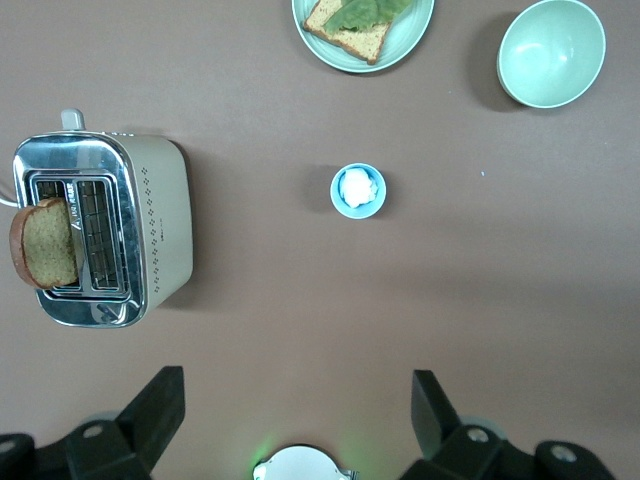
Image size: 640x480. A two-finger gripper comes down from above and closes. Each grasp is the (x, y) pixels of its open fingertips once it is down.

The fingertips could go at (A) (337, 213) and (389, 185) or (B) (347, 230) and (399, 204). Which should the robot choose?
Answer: A

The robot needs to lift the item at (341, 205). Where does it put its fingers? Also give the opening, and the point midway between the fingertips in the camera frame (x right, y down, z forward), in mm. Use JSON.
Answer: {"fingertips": [[328, 192], [384, 178]], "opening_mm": 90, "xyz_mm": [53, -92, 609]}

